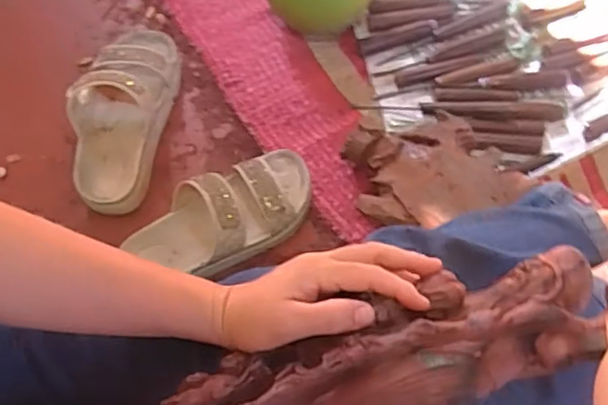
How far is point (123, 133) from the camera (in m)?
0.677
